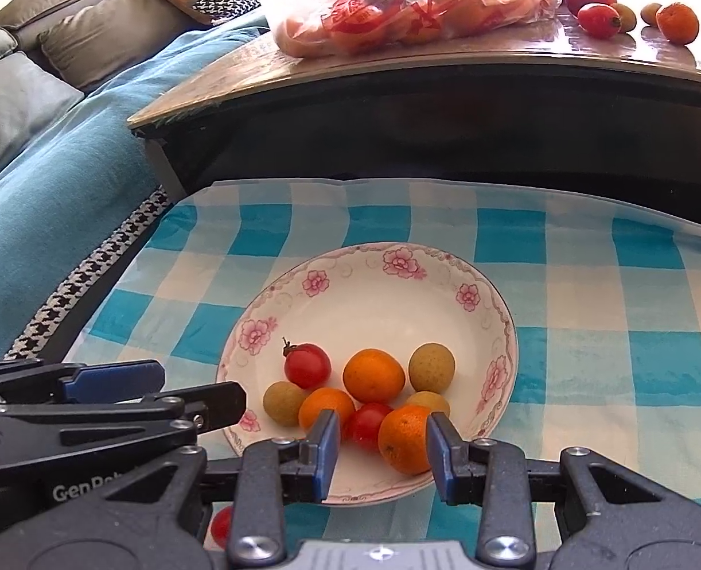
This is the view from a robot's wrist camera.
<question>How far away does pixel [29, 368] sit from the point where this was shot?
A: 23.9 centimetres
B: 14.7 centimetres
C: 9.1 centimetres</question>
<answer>B</answer>
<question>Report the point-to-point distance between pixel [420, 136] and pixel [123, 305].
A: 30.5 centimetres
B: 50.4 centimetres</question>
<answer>A</answer>
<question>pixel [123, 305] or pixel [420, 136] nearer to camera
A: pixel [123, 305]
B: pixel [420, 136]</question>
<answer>B</answer>
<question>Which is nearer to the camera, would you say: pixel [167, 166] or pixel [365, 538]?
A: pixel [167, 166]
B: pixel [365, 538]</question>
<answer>B</answer>
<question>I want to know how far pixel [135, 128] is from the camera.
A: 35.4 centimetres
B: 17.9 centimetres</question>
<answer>A</answer>
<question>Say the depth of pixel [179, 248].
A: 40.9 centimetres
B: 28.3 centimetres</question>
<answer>A</answer>
